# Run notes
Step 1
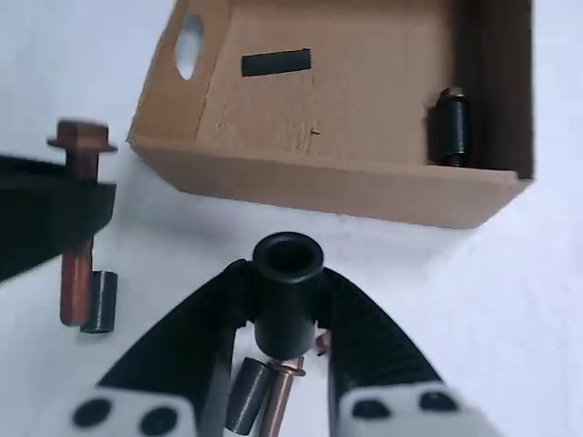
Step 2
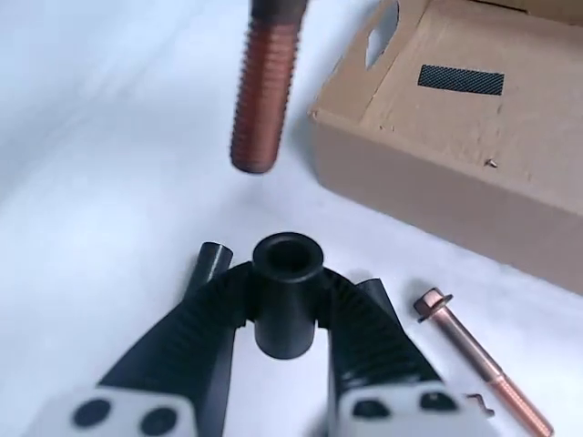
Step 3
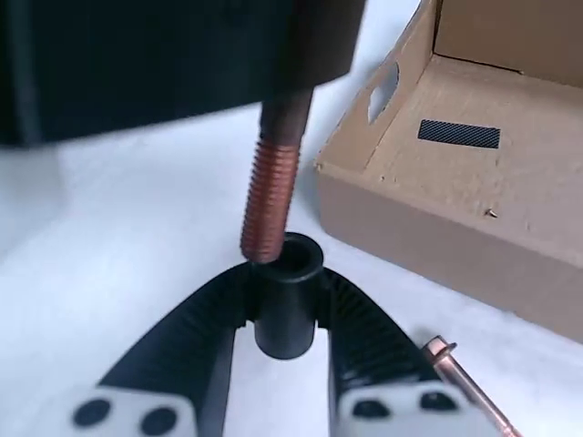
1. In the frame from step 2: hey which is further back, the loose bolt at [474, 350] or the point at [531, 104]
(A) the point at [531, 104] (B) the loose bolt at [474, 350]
(A)
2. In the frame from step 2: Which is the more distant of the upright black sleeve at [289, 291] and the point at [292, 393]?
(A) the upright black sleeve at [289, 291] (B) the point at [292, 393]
(B)
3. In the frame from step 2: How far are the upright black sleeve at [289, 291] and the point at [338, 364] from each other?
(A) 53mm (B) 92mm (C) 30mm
(C)
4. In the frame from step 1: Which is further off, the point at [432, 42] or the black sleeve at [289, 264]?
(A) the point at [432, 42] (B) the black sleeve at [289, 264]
(A)
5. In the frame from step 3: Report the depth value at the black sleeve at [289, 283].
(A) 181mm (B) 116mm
(B)
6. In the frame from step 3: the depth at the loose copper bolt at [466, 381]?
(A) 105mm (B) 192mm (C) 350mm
(B)
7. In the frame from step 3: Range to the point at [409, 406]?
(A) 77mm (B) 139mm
(A)
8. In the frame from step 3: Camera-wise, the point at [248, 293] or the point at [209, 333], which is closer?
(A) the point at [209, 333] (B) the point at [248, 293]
(A)
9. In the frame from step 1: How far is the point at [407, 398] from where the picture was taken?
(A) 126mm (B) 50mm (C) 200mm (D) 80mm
(D)
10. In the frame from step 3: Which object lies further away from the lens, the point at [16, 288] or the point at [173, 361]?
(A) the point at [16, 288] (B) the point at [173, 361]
(A)
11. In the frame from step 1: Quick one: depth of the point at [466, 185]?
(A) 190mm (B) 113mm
(A)
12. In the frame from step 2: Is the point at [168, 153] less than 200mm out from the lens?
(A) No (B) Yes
(A)
